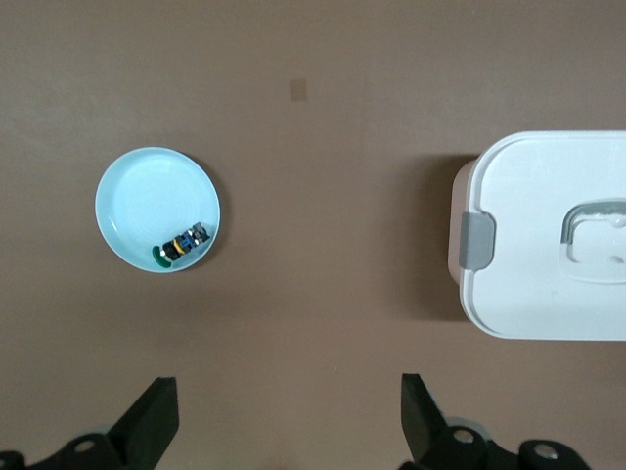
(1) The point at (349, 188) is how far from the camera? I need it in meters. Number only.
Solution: 0.567
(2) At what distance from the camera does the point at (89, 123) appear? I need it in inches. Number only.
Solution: 21.9
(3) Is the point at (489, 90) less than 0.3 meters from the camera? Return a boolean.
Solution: false
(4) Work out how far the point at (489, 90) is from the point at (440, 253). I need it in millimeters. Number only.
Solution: 245
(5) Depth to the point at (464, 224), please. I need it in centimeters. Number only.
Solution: 42.7
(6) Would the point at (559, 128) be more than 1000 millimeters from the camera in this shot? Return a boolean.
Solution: false
